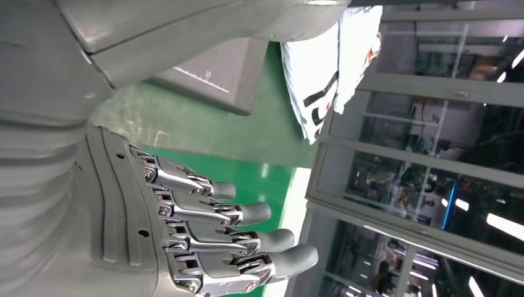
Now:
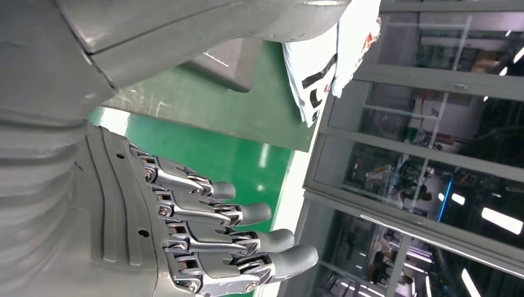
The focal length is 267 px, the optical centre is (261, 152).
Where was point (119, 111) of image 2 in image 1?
hidden
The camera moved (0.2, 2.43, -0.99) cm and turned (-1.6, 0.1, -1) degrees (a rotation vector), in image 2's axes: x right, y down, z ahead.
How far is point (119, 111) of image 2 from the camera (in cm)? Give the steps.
In image 1: hidden, so can't triangulate
Depth: about 27.8 cm
